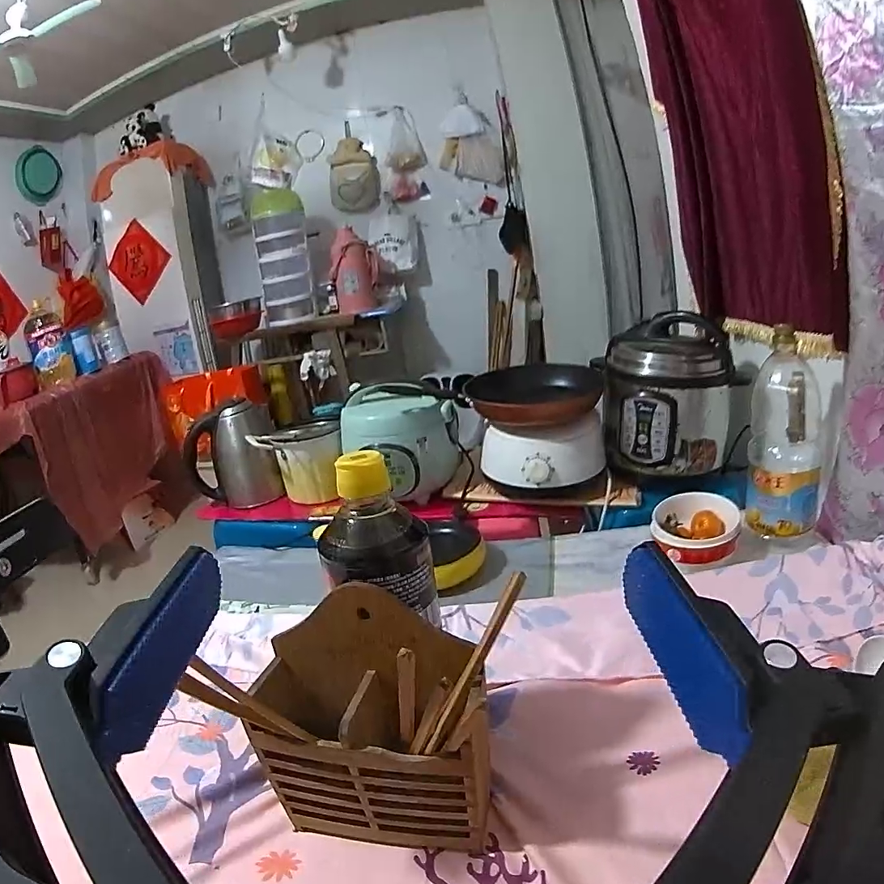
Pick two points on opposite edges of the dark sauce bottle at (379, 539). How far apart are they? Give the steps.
Real size ≈ 7.1 cm
Endpoints: (318, 549), (427, 533)
Size in pixels = sqrt((427 - 318)^2 + (549 - 533)^2) = 110 px
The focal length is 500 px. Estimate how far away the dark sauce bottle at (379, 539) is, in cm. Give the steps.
Depth = focal length * real size / size in pixels = 500 * 7.1 / 110 = 32.3 cm
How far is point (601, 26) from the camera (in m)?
1.669
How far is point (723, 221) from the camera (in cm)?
75.6
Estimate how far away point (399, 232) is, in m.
2.188
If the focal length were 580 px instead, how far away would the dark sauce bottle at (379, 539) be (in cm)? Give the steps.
Depth = focal length * real size / size in pixels = 580 * 7.1 / 110 = 37.4 cm
